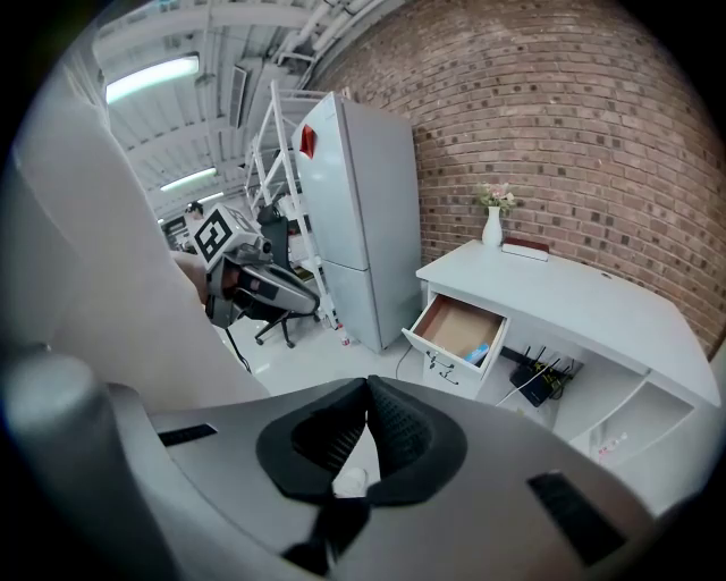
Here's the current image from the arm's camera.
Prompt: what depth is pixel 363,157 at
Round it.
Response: Estimated at 74 cm.

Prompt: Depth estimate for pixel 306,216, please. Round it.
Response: I'd say 122 cm.

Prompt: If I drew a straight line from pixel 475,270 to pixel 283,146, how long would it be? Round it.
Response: Roughly 143 cm in a straight line.

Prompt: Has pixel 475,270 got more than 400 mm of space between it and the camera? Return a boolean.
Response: true

